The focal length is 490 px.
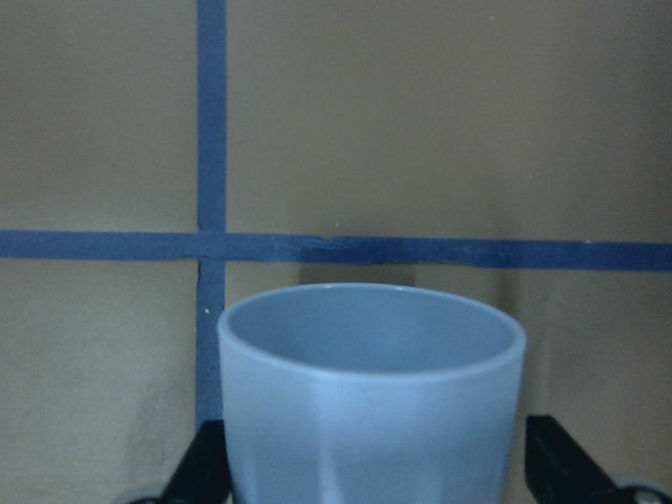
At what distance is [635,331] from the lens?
6.83 inches

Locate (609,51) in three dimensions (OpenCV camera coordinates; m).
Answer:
(0.094, -0.070, 0.168)

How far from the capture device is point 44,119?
175mm

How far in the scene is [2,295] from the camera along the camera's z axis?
0.18 metres

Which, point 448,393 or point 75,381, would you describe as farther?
point 75,381

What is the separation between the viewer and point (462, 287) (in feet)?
0.57

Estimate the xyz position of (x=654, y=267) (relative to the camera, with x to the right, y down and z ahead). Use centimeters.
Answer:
(11.2, 0.5, 17.2)

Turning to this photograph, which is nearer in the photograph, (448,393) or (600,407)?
(448,393)

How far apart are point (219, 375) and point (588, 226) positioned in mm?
143

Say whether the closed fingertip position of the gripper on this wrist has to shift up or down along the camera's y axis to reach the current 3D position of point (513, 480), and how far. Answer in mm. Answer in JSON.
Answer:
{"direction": "down", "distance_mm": 25}

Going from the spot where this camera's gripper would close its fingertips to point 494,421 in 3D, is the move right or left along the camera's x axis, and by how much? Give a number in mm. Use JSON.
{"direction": "right", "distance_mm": 31}

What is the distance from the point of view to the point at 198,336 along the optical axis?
178 millimetres

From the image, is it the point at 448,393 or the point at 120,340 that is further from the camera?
the point at 120,340

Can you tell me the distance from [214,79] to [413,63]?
7.0 cm

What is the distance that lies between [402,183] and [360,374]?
0.08m

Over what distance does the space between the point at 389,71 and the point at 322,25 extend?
2.8 cm

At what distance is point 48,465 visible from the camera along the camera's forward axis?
183mm

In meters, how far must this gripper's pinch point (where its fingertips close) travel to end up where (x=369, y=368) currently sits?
0.02

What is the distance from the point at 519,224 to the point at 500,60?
0.06 meters

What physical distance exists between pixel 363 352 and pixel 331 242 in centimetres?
4.0

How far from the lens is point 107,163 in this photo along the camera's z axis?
0.575 feet

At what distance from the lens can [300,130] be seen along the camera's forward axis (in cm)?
17.3

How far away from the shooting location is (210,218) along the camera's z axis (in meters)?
0.17

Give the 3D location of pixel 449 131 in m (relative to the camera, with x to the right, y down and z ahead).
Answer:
(0.039, -0.043, 0.171)

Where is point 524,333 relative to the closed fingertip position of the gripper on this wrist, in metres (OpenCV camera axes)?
(0.053, -0.030, 0.010)
